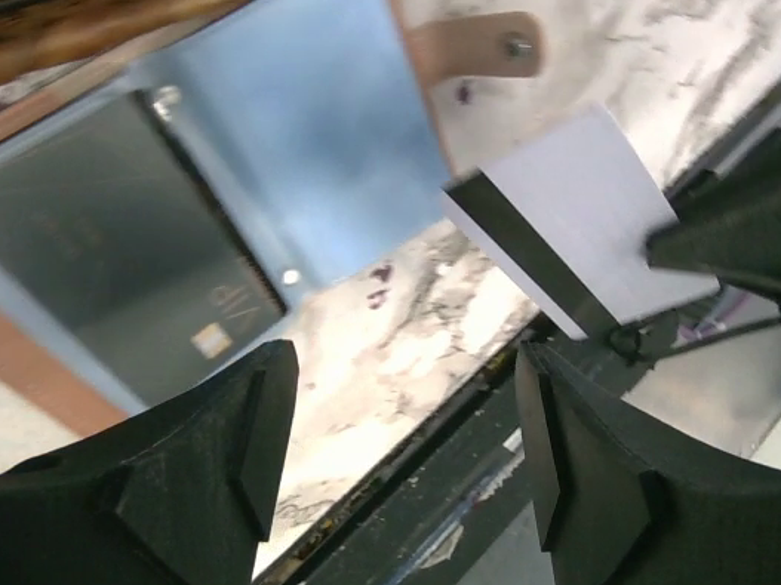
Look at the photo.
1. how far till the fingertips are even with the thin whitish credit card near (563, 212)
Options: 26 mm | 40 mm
40 mm
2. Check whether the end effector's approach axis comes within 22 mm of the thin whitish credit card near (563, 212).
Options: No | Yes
No
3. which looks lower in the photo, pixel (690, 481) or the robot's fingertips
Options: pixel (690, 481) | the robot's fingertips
pixel (690, 481)
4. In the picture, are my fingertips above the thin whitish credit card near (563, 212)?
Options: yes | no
no
